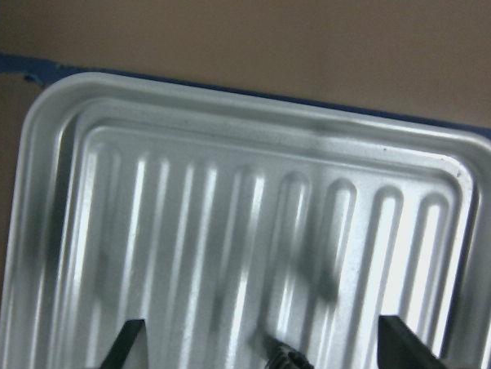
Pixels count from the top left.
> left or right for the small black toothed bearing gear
right
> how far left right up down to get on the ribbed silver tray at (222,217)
left: 1.6cm, then up: 4.5cm
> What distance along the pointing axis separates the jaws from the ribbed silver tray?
0.6cm
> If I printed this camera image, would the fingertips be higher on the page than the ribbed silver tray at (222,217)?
no
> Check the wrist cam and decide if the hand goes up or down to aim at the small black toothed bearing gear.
down
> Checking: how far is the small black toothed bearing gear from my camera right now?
14.9cm
